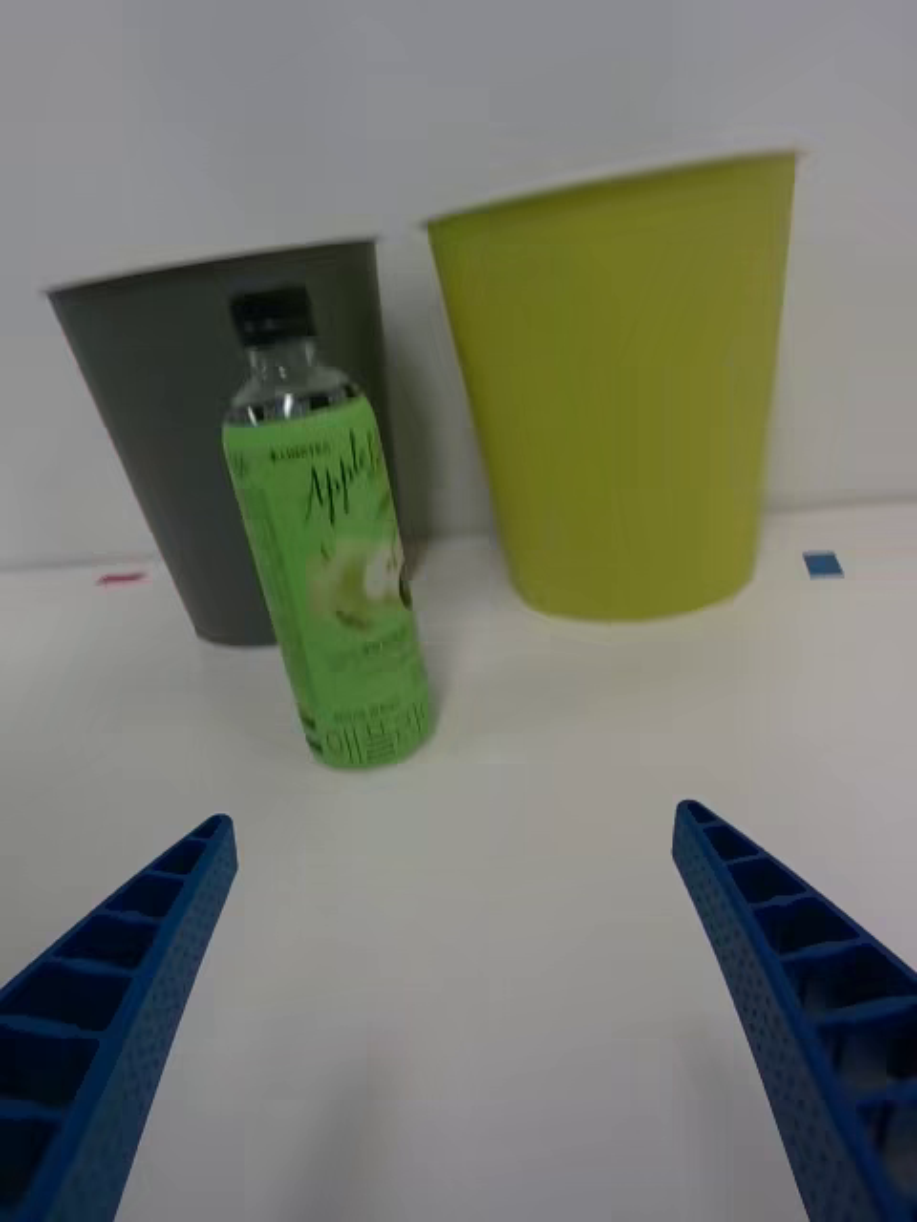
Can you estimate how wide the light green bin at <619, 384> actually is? 16.7 cm
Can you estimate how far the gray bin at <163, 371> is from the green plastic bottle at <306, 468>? 17.3 cm
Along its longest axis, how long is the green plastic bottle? 20.3 cm
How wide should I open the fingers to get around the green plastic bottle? 6.0 cm
